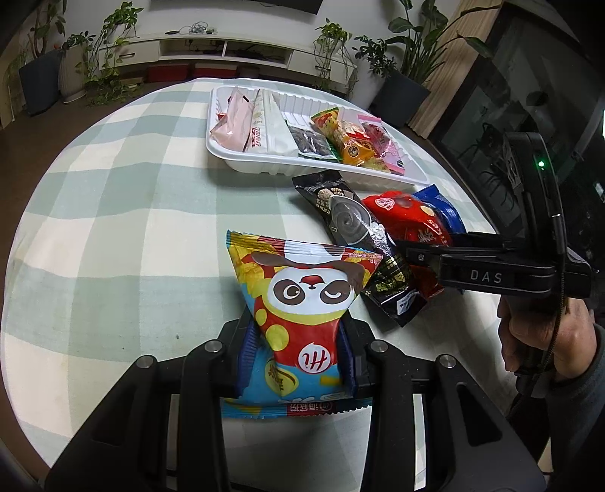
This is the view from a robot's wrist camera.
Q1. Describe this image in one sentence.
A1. A black gripper holds a snack packet with a cartoon face over a round table with more packets and a white tray on it, while a hand at the right holds another black device.

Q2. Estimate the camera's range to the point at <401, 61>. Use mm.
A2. 1484 mm

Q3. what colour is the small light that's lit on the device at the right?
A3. Green

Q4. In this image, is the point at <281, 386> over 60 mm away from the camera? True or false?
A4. true

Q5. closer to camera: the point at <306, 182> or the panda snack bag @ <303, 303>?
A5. the panda snack bag @ <303, 303>

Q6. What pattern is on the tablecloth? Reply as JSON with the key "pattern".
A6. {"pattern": "checked"}

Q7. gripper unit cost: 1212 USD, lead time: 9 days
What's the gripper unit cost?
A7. The gripper unit cost is 1212 USD.

